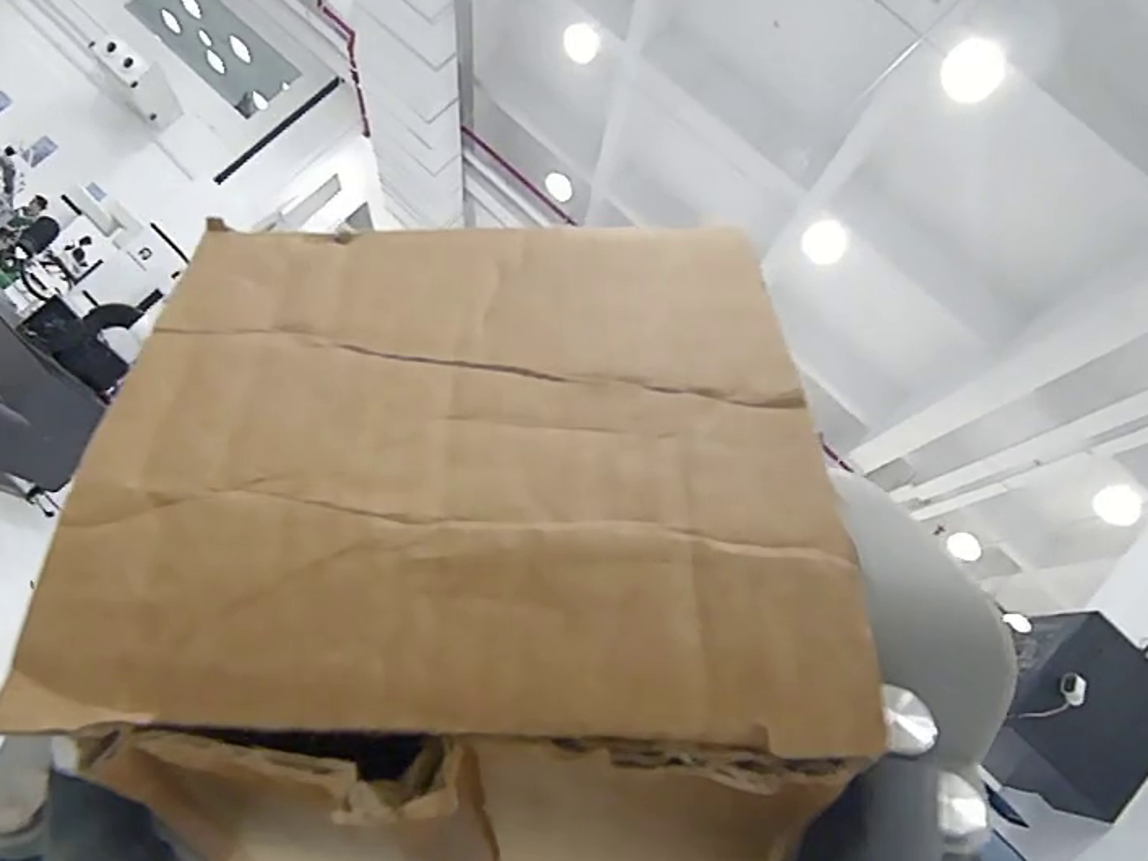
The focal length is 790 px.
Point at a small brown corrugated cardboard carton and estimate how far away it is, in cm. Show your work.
Location: (448, 582)
Edge pixels: (39, 580), (859, 589)
Apparent size = √((859 − 39)² + (589 − 580)²) = 820 px
True size ≈ 8.2 cm
Distance from the camera = focal length × true size ÷ apparent size = 790 × 8.2 ÷ 820 = 7.9 cm
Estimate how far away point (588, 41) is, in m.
4.819
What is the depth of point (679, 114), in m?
4.690
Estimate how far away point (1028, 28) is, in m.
2.956
